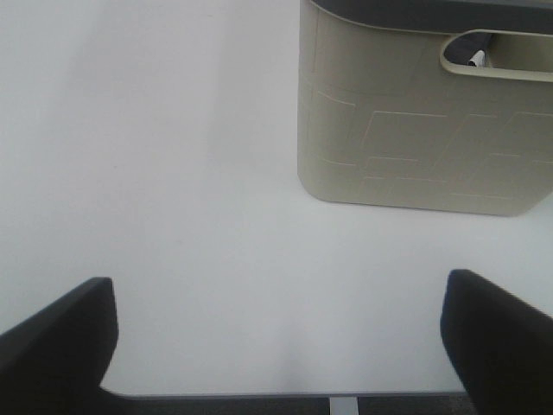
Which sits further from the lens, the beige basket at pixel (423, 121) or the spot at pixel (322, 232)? the spot at pixel (322, 232)
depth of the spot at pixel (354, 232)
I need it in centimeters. 37.5 cm
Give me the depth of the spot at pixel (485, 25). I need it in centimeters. 20.3 cm
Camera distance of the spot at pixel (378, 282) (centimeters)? 35.1 cm
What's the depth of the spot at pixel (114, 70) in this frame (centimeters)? 47.6 cm
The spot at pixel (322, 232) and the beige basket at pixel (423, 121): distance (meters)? 0.139 m
